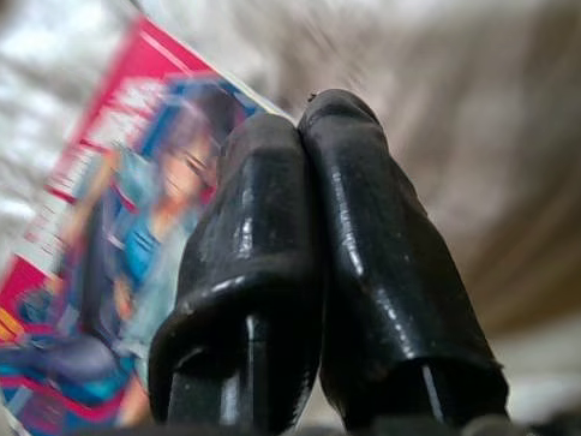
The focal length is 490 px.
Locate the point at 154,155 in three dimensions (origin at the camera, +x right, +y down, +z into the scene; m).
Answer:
(-0.065, -0.030, 0.227)

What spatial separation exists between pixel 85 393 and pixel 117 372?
2.1 centimetres

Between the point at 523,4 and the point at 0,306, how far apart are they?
0.296 metres

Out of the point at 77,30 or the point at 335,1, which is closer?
the point at 335,1

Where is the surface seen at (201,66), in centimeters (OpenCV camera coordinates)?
(-4.4, -7.4, 23.1)

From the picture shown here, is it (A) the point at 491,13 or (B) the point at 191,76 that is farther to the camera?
(B) the point at 191,76

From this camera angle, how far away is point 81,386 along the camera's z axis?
0.207 meters

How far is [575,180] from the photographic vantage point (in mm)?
153

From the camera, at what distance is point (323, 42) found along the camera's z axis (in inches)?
7.73

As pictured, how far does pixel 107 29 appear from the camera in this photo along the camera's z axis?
316mm

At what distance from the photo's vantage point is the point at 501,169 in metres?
0.156

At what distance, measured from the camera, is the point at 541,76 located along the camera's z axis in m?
0.148

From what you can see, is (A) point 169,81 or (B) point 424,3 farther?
(A) point 169,81

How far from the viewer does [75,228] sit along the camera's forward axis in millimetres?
246

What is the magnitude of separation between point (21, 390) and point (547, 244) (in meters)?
0.240

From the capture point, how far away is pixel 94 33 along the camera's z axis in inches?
12.94

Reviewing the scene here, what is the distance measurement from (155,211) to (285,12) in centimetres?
10.7

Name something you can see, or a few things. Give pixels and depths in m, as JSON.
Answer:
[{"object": "book", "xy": [88, 276], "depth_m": 0.227}]
